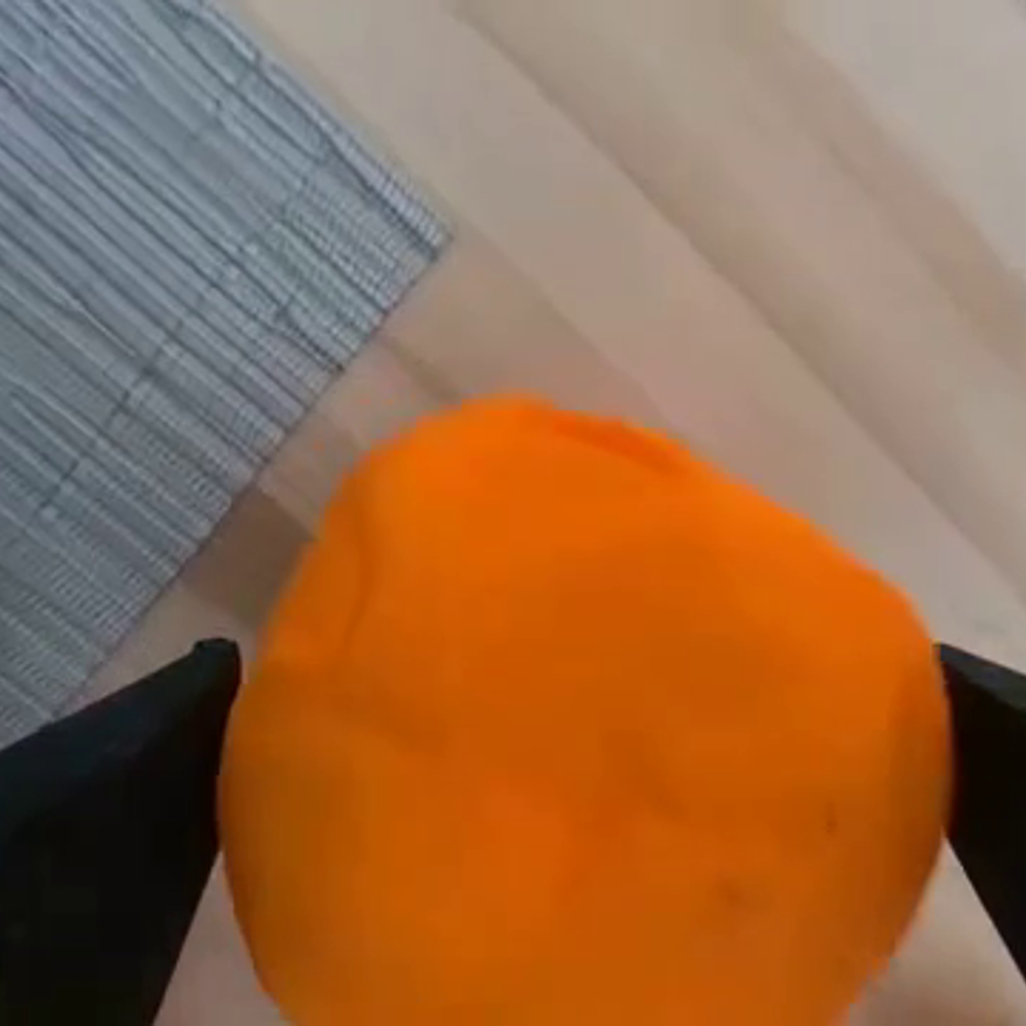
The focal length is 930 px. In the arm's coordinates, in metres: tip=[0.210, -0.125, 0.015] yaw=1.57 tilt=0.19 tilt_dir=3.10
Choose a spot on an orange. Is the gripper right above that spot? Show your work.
Orange: pixel (585, 759)
Where the gripper would land: (590, 675)
Gap right in the image ≈ -0.003 m
Gap up in the image ≈ -0.001 m
Image right, in the arm's axes = (cos(yaw), sin(yaw)) = (cos(1.57), sin(1.57)) = (0.001, 1.000)
Image up, in the arm's axes = (-sin(yaw), cos(yaw)) = (-1.000, 0.001)
Move = gap right × image right + gap up × image up = -0.003 × (0.001, 1.000) + (-0.001) × (-1.000, 0.001) = (0.001, -0.003) m
Target = tip + move = (0.210, -0.125) + (0.001, -0.003) = (0.211, -0.128) m
Distance to move = √(0.001² + (-0.003)²) = 0.003 m
Lined up (within 0.02 m)? 0.003 < 0.02, so yes
